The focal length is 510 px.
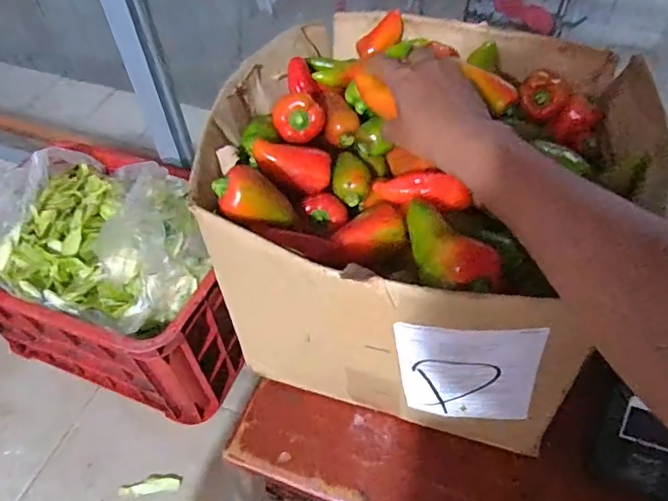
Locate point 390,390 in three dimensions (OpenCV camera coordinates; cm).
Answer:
(5.0, 12.3, 45.7)

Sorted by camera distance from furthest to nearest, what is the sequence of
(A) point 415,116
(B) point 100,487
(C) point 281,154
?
(B) point 100,487 → (C) point 281,154 → (A) point 415,116

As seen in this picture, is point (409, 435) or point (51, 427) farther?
point (51, 427)

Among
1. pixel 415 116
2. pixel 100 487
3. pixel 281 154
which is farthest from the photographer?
pixel 100 487

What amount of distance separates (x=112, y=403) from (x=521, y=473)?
768mm

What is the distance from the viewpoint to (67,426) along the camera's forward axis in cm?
96.6

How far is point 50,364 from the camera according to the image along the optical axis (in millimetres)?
1058

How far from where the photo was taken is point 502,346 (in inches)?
14.38

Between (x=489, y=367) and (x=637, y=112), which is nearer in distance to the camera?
(x=489, y=367)

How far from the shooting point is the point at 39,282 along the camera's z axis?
0.84 metres

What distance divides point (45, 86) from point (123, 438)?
1.25 metres

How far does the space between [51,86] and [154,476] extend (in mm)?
1344

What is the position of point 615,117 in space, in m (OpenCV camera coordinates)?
(0.273, -0.130, 0.497)

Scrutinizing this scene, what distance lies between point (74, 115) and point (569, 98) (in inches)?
65.64

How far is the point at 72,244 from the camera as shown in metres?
0.86

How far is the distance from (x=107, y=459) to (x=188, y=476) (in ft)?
0.51

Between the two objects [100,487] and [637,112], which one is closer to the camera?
[637,112]

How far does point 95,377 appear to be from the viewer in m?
1.01

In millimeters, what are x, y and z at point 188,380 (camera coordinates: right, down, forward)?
(-259, 231, 920)

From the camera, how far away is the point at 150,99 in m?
0.89

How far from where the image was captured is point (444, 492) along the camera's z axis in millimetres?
509

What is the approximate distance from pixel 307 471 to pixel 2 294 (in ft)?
2.04

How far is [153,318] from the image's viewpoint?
2.660 feet
